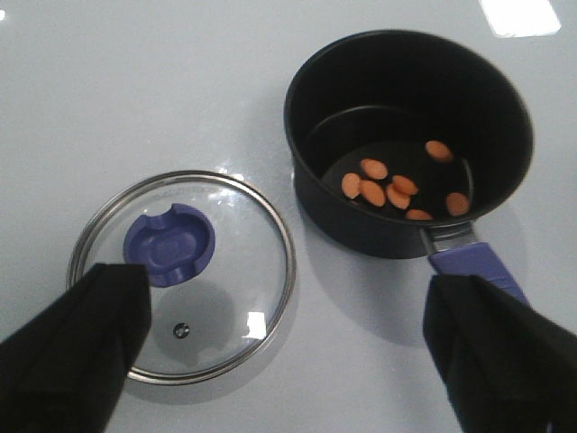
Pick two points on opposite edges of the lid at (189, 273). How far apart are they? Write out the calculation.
True span ~ 17.0 cm
Opposite edges: (131, 186), (246, 358)
Span in pixels = sqrt((246 - 131)**2 + (358 - 186)**2) = 207 px
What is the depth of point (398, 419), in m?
0.302
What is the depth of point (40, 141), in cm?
40.3
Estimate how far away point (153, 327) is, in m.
0.329
